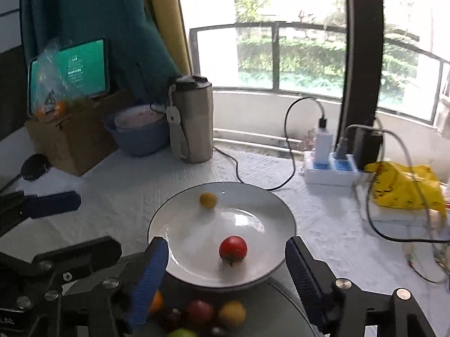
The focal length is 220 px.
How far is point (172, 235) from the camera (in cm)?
27.4
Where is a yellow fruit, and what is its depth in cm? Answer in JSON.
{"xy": [232, 313], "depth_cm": 17.2}
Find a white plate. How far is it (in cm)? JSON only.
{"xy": [250, 213], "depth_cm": 30.3}
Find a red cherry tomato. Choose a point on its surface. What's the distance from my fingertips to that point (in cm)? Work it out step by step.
Where the fingertips would meet: at (228, 242), depth ~ 12.9 cm
Red cherry tomato: at (232, 250), depth ~ 22.2 cm
Ahead = object depth - fingertip depth = 22.2 - 12.9 = 9.3 cm
Right of the fingertips ~ 0.6 cm
Down from the fingertips ~ 3.5 cm
Distance = sqrt(ahead**2 + right**2 + down**2) = sqrt(9.3**2 + 0.6**2 + 3.5**2) = 10.0 cm
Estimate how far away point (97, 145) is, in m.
0.443
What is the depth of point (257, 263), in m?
0.233
